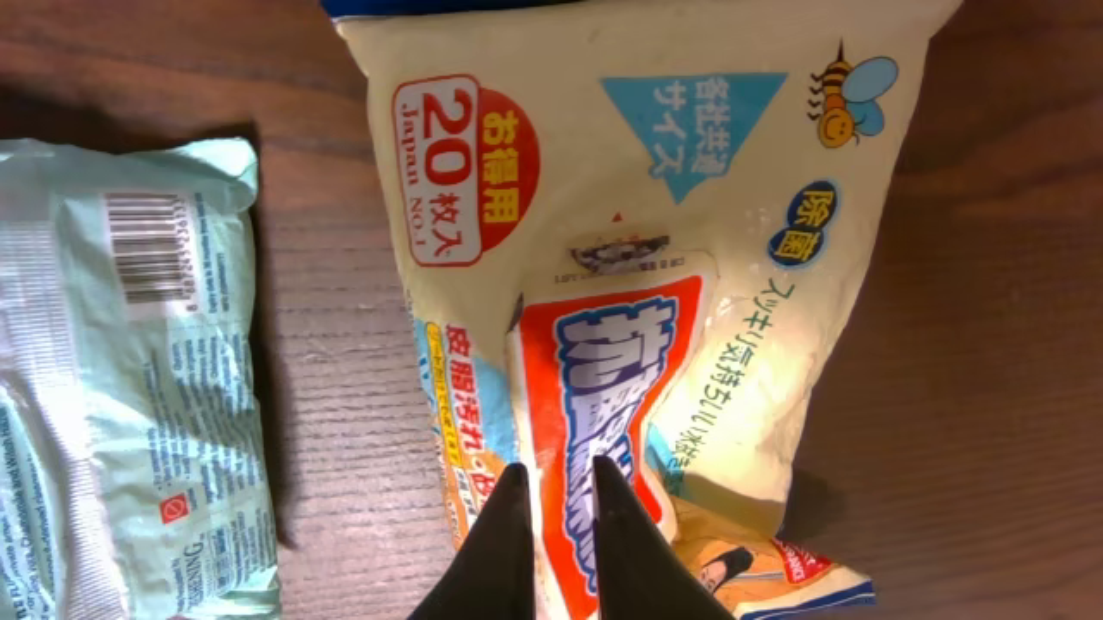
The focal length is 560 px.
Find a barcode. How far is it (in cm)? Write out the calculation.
Pixel: (147, 216)
Edges: (147, 193), (157, 314)
Apparent size = sqrt((157 - 147)**2 + (314 - 193)**2) = 121 px
Physical size ~ 2.6 cm
Distance from the camera = focal length * physical size / apparent size = 560 * 2.6 / 121 = 12.0 cm
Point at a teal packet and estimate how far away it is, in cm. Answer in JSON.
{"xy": [140, 526], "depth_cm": 11.6}
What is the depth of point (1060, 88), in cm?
18.7
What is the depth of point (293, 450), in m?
0.158
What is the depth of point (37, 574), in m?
0.107
